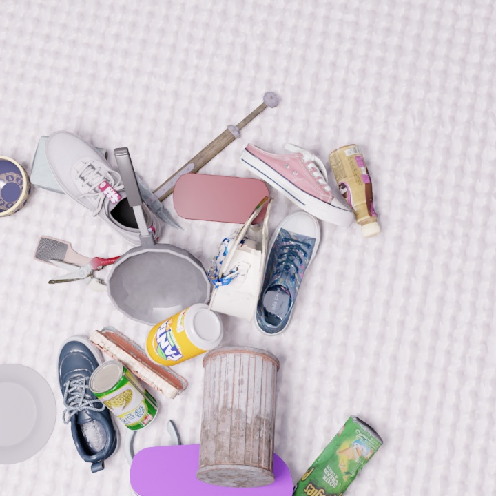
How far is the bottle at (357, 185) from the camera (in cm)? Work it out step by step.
Opposite edges: (341, 146), (373, 235)
Actual size ≈ 17.0 cm
Apparent size = √((373 − 341)² + (235 − 146)²) = 95 px
Focal length ≈ 630 px
Depth = focal length × actual size ÷ apparent size = 630 × 17.0 ÷ 95 = 112.7 cm
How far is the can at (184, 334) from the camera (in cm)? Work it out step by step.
Opposite edges: (148, 355), (220, 319)
Actual size ≈ 13.7 cm
Apparent size = √((220 − 148)² + (355 − 319)²) = 80 px
Depth = focal length × actual size ÷ apparent size = 630 × 13.7 ÷ 80 = 107.9 cm
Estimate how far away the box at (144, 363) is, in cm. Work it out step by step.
Opposite edges: (95, 330), (181, 392)
Actual size ≈ 18.7 cm
Apparent size = √((181 − 95)² + (392 − 330)²) = 106 px
Depth = focal length × actual size ÷ apparent size = 630 × 18.7 ÷ 106 = 111.1 cm
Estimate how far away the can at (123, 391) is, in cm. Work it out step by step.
Opposite edges: (96, 368), (150, 422)
Actual size ≈ 13.0 cm
Apparent size = √((150 − 96)² + (422 − 368)²) = 76 px
Depth = focal length × actual size ÷ apparent size = 630 × 13.0 ÷ 76 = 107.8 cm
